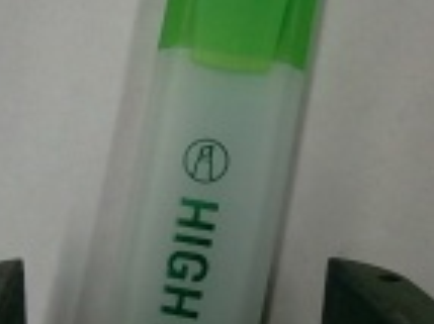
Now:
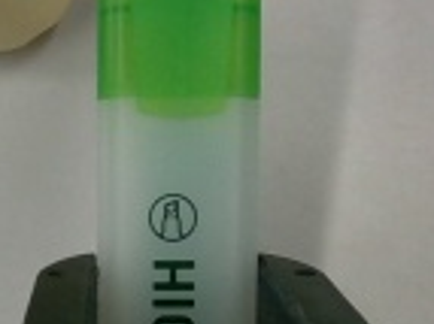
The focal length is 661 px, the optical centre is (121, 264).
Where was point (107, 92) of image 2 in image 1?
moved
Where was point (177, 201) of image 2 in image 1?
moved
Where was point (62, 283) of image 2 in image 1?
on the gripper
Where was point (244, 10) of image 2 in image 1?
moved
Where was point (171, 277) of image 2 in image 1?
moved
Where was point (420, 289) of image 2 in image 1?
out of view
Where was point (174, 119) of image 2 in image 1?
moved
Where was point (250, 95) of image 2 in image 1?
moved
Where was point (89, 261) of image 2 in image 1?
on the gripper
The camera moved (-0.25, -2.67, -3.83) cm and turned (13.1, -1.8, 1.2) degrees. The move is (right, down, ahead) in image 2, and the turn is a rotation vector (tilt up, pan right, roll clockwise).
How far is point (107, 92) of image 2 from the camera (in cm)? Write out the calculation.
Match in image 1: it moved, so can't triangulate
Estimated depth: about 8.6 cm
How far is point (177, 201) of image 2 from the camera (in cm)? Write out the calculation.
Match in image 1: it moved, so can't triangulate
Estimated depth: about 8.6 cm
